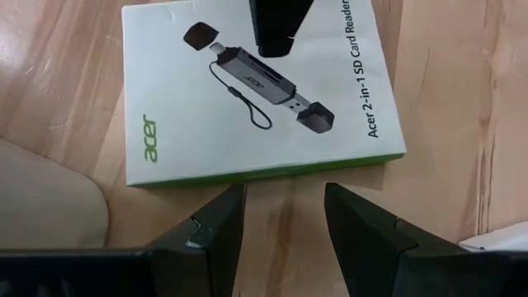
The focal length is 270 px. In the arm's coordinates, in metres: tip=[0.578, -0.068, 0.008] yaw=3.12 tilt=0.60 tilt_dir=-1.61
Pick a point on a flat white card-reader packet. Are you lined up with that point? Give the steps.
Flat white card-reader packet: at (256, 91)
Going straight down, the gripper lands at: (287, 200)
Offset right in the image ≈ -0.013 m
Offset up in the image ≈ 0.048 m
Image right, in the arm's axes = (cos(yaw), sin(yaw)) = (cos(3.12), sin(3.12)) = (-1.000, 0.022)
Image up, in the arm's axes = (-sin(yaw), cos(yaw)) = (-0.022, -1.000)
Move = offset right × image right + offset up × image up = -0.013 × (-1.000, 0.022) + 0.048 × (-0.022, -1.000) = (0.012, -0.048) m
Target = tip + move = (0.578, -0.068) + (0.012, -0.048) = (0.590, -0.116) m
Distance to move = √(0.012² + (-0.048)²) = 0.049 m
Lined up (within 0.02 m)? 0.049 ≥ 0.02, so no
